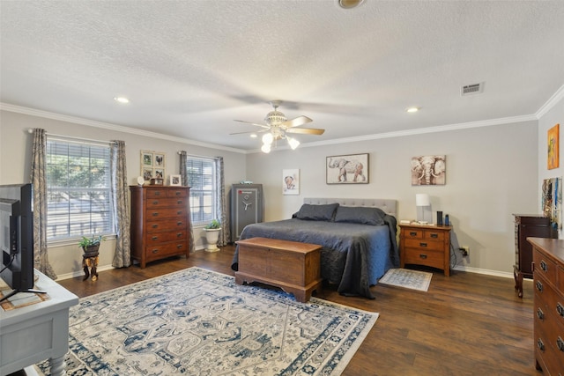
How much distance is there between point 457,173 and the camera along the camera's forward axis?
4.28 metres

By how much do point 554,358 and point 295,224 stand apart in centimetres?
326

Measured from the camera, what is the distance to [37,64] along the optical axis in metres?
2.27

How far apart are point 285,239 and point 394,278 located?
1.73m

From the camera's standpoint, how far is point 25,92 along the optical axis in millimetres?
2945

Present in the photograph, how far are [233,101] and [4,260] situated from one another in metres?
2.48

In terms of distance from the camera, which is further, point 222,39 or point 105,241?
point 105,241

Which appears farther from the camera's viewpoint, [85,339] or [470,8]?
[85,339]

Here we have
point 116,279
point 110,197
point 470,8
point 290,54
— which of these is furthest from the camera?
point 110,197

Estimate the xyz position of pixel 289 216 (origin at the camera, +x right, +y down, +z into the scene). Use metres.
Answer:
(0.18, 0.68, 6.26)

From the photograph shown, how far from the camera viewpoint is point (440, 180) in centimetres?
439

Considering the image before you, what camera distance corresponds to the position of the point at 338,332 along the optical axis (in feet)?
7.79

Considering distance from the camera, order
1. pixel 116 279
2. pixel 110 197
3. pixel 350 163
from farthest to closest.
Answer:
1. pixel 350 163
2. pixel 110 197
3. pixel 116 279

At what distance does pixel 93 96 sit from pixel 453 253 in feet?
18.2

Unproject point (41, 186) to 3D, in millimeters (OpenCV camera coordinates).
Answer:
(-3319, -24, 3609)

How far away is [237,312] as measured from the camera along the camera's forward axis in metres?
2.78

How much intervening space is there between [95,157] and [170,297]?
2802 mm

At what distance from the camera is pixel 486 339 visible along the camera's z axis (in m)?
2.27

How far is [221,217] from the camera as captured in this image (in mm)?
6199

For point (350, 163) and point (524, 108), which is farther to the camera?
point (350, 163)

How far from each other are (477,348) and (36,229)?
17.0 feet

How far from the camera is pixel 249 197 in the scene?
6.27 meters

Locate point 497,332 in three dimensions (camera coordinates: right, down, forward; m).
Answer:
(1.96, 1.32, 2.38)
